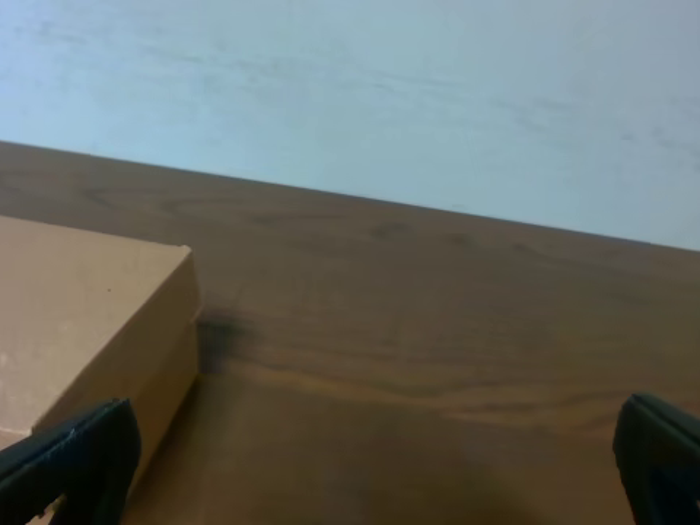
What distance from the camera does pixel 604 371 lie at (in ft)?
1.247

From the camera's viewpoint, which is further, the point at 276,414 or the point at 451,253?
the point at 451,253

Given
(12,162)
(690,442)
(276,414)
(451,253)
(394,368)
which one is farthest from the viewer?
(12,162)

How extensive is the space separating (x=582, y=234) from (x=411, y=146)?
10.08 inches

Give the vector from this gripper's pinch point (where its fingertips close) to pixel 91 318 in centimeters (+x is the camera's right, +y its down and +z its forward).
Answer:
(-11.8, -0.9, 11.8)

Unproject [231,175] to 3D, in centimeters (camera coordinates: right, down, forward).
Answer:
(-15.2, -11.1, 61.1)

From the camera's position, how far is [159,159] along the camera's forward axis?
611 millimetres

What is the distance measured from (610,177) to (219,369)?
50.8 centimetres

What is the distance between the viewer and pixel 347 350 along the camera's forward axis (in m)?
0.365

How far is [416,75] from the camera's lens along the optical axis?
0.531 m

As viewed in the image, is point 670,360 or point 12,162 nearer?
point 670,360

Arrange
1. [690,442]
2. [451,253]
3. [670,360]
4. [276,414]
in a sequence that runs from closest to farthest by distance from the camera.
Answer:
[690,442] → [276,414] → [670,360] → [451,253]

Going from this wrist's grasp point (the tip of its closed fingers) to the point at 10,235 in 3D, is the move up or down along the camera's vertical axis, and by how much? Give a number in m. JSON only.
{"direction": "up", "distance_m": 0.049}

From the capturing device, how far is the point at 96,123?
59.4 centimetres

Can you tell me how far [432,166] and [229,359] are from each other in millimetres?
358

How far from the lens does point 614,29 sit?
490 mm

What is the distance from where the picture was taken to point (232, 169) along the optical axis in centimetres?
60.7

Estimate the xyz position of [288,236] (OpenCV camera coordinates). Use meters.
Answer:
(-0.065, -0.027, 0.506)

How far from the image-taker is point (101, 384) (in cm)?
20.0

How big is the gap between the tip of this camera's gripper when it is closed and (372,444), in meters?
0.215

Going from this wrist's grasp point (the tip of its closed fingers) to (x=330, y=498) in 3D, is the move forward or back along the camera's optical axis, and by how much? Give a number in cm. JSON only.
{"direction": "forward", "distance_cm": 16.6}

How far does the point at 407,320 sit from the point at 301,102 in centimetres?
29.9

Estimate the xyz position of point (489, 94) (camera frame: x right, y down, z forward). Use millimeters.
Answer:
(160, -193, 534)

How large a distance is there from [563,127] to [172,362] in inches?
19.50

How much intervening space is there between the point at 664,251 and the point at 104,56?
73.0 centimetres

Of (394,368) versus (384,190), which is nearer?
(394,368)

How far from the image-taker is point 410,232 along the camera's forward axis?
1.813ft
